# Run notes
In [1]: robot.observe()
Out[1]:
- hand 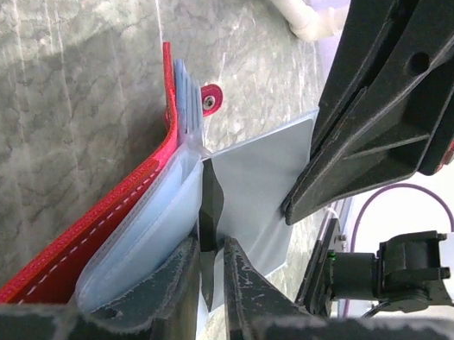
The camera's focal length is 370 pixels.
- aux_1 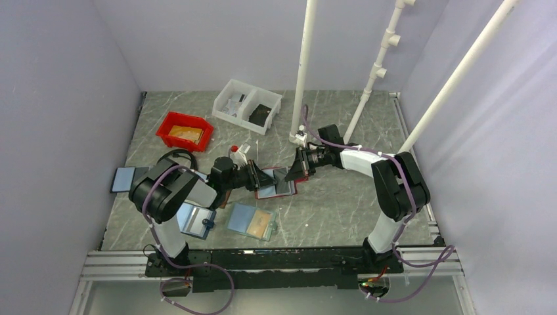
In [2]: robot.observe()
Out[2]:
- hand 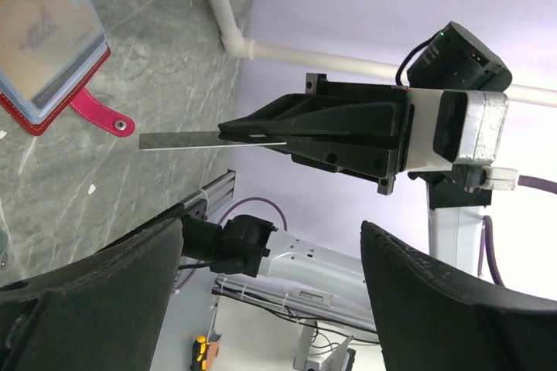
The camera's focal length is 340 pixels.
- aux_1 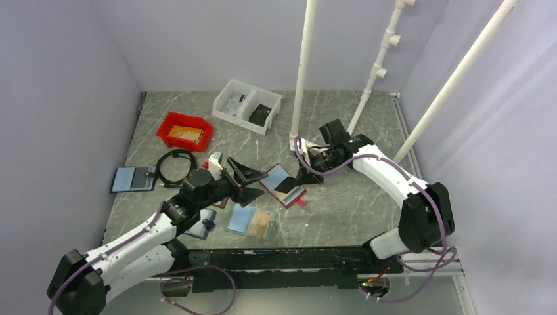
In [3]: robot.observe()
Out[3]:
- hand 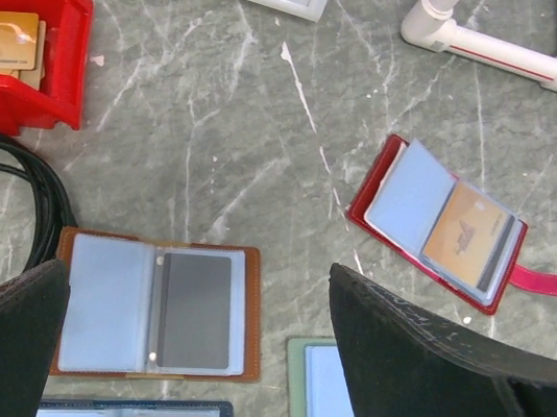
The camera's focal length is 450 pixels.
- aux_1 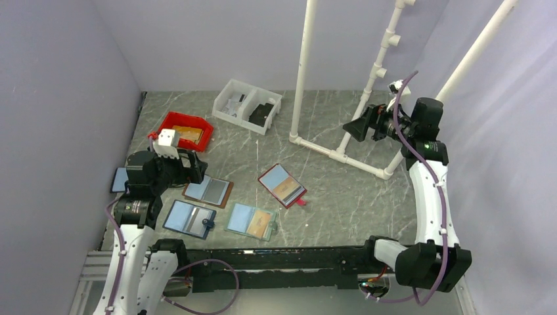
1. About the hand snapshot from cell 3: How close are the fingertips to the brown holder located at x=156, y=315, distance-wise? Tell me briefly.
Looks like 19.8 cm.
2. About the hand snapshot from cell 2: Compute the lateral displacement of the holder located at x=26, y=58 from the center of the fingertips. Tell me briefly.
For the holder located at x=26, y=58: 15.8 cm to the left.
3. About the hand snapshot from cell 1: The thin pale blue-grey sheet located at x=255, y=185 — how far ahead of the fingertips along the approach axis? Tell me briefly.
Around 1.8 cm to go.
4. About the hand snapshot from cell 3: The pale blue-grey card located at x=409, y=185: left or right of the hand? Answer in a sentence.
Pretty sure it's right.
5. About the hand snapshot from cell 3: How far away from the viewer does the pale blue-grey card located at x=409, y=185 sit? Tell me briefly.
About 40.5 cm.
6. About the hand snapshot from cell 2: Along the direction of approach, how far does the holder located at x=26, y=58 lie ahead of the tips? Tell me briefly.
11.3 cm.
